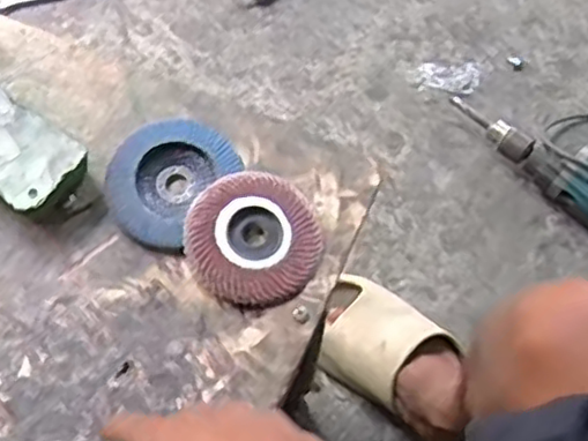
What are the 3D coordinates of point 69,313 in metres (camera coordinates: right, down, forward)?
(-0.149, 0.061, 0.488)

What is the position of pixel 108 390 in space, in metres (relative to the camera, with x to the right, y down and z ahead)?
(-0.118, 0.107, 0.467)

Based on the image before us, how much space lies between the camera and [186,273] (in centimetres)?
50.1

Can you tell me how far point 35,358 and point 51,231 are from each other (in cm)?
8.9

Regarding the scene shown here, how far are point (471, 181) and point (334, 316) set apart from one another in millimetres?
272

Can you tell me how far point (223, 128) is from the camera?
0.556 meters

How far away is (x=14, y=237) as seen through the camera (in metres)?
0.506

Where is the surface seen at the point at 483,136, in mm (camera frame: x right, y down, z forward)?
(257, -116, 1043)

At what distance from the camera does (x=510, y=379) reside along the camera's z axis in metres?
0.404

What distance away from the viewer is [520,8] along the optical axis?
1.172 metres

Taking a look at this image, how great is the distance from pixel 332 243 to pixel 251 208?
0.060 m

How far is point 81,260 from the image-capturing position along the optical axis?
0.504 metres

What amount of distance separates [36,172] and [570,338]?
1.112 ft

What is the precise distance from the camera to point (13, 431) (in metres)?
0.455

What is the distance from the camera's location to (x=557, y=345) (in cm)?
38.2

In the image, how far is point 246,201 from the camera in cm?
50.5
